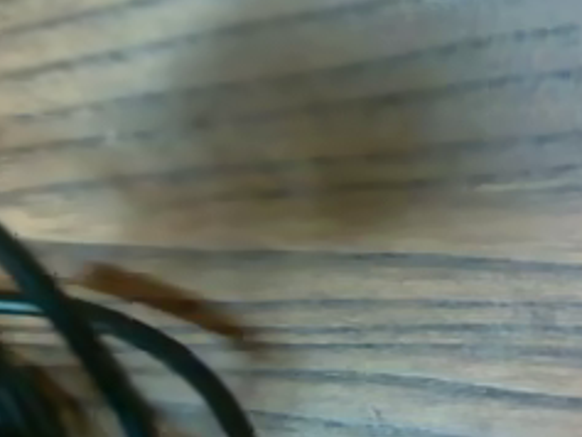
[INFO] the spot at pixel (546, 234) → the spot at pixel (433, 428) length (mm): 38
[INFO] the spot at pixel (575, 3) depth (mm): 136
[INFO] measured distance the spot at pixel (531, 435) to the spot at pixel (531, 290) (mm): 25
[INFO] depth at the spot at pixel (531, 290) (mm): 143
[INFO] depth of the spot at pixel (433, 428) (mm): 148
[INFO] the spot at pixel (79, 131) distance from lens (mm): 143
